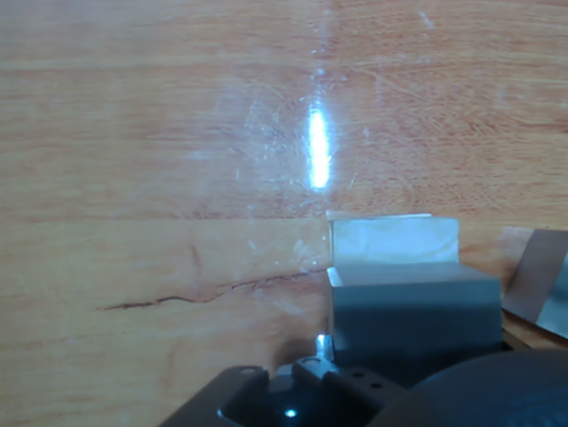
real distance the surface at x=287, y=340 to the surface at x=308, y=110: 15.5 cm
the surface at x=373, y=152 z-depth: 36.8 cm
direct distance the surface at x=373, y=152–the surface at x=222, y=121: 10.3 cm
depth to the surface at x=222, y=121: 37.4 cm
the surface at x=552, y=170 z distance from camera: 36.0 cm
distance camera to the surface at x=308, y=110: 37.0 cm
